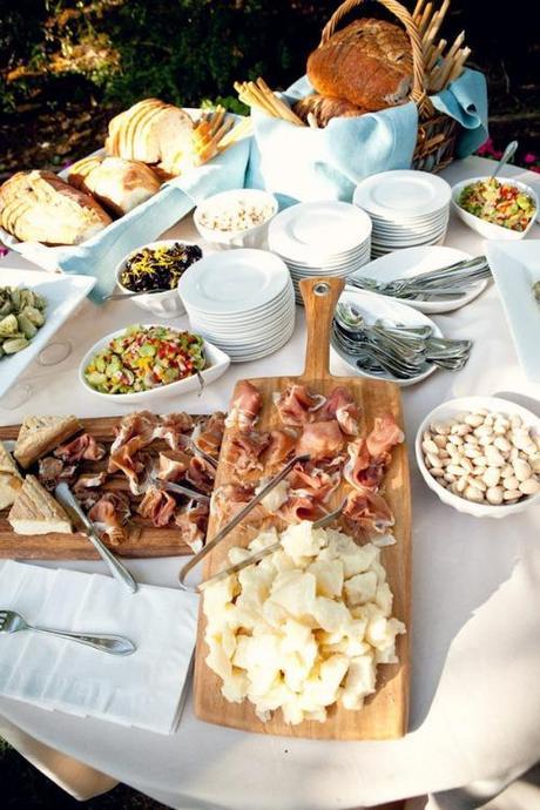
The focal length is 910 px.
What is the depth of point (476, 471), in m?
1.035
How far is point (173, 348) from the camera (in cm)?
122.9
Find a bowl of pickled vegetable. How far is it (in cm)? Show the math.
Pixel: (150, 364)
Edges: (79, 370), (228, 357)
Apparent span = √((228 - 79)² + (370 - 357)²) = 150 px
Physical span ≈ 20.3 cm
Depth = focal length · physical span / apparent span = 910 · 20.3 / 150 = 123.2 cm
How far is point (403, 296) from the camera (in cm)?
127.7
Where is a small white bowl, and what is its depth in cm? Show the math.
Pixel: (163, 390)
Edges: (79, 378), (225, 370)
Apparent span = √((225 - 79)² + (378 - 370)²) = 146 px
Physical span ≈ 19.8 cm
Depth = focal length · physical span / apparent span = 910 · 19.8 / 146 = 123.4 cm
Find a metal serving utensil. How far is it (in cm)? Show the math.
Pixel: (268, 551)
Edges: (198, 588), (345, 504)
Apparent span = √((345 - 198)² + (588 - 504)²) = 169 px
Physical span ≈ 18.6 cm
Depth = focal length · physical span / apparent span = 910 · 18.6 / 169 = 100.2 cm
